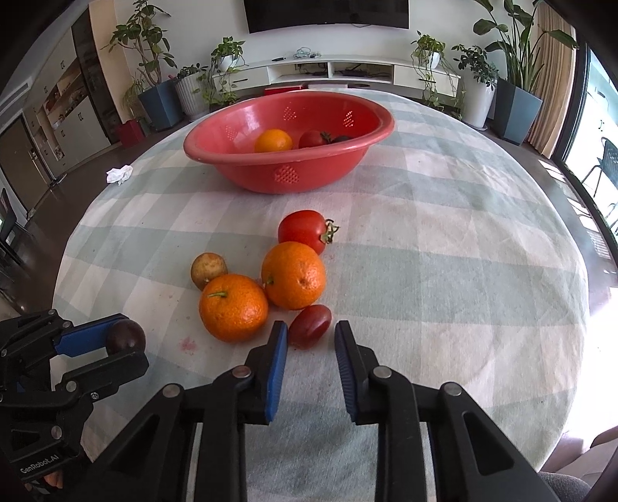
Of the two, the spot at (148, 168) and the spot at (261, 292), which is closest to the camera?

the spot at (261, 292)

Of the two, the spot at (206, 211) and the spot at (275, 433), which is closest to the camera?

the spot at (275, 433)

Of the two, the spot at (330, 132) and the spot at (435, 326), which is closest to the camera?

the spot at (435, 326)

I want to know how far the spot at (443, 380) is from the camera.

10.5cm

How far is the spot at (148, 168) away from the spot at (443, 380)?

41.8cm

